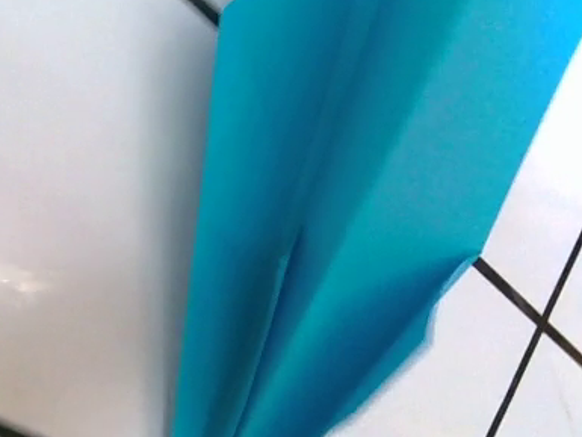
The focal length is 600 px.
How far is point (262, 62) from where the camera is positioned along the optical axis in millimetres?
131

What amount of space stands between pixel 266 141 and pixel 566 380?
153 mm

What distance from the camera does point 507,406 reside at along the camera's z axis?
7.84 inches

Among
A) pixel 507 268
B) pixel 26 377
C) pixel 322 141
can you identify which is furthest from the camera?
pixel 507 268

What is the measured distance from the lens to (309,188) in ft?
0.451

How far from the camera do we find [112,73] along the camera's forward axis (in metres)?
0.125

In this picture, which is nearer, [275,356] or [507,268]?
[275,356]

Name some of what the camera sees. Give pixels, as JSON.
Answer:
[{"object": "plane", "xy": [357, 177]}]

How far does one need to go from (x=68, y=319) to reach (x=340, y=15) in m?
0.090

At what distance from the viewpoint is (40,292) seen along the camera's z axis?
117 millimetres

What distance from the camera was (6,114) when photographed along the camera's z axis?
113 mm

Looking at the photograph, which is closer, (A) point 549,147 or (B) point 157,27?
(B) point 157,27

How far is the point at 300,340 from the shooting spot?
0.423ft

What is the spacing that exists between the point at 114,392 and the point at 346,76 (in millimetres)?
88

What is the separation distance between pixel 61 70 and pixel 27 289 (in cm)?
4.5

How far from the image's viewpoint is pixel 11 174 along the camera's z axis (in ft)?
0.373

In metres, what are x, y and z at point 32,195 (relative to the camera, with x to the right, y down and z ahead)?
(-0.052, -0.005, 0.116)

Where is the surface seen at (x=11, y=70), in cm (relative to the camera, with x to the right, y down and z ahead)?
(-5.4, -2.9, 11.3)
